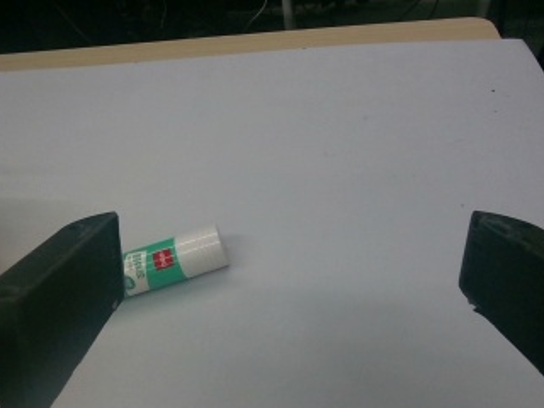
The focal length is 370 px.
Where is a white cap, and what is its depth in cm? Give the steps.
Location: (198, 245)
Edges: (179, 258), (221, 244)
Span in pixels = sqrt((221 - 179)^2 + (258 - 244)^2) = 44 px
Actual span: about 2.4 cm
Distance = focal length * actual span / span in pixels = 370 * 2.4 / 44 = 20.2 cm
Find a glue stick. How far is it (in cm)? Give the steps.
Location: (170, 260)
Edges: (165, 239), (178, 282)
Span in pixels = sqrt((178 - 165)^2 + (282 - 239)^2) = 45 px
Actual span: about 2.5 cm
Distance = focal length * actual span / span in pixels = 370 * 2.5 / 45 = 20.6 cm
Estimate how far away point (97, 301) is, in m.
0.08
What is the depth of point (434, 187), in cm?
23.2
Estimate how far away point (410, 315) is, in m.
0.18
